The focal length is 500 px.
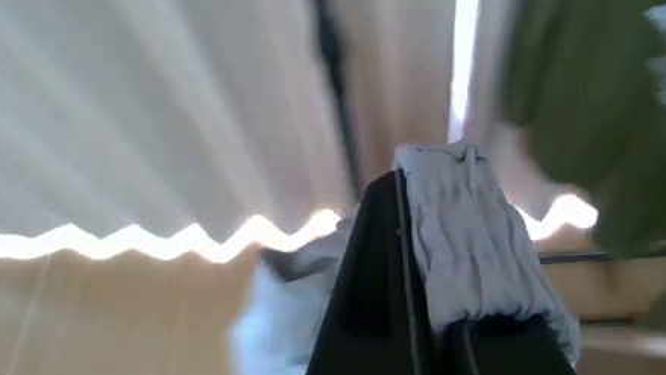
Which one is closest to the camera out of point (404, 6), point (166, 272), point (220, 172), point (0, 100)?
point (404, 6)

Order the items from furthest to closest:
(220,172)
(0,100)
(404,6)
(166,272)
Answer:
(166,272)
(220,172)
(0,100)
(404,6)

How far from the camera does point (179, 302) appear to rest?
1.318 m

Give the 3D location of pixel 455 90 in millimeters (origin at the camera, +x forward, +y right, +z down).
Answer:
(819, 204, -163)

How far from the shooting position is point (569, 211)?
1181 mm

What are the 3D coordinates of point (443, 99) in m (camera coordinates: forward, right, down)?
(0.843, 0.189, -0.152)

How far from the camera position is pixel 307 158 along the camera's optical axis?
42.27 inches

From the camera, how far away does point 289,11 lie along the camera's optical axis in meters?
0.740

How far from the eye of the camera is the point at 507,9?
678 mm

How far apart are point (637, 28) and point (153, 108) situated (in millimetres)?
774

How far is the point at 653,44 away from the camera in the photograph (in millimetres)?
524

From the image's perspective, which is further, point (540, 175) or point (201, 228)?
point (201, 228)

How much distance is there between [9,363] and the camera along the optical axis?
4.333 feet

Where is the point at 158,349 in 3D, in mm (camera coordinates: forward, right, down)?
(1264, -439, 409)

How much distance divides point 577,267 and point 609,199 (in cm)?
51.7

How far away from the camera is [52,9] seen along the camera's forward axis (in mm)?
732

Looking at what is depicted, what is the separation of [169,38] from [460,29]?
432 millimetres

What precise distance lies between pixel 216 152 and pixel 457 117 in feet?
1.657

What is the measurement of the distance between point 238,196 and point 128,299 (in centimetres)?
43.6

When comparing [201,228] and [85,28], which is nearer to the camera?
[85,28]

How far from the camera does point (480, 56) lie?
0.750 m

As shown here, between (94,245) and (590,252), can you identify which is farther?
(94,245)

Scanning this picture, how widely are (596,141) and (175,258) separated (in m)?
1.102
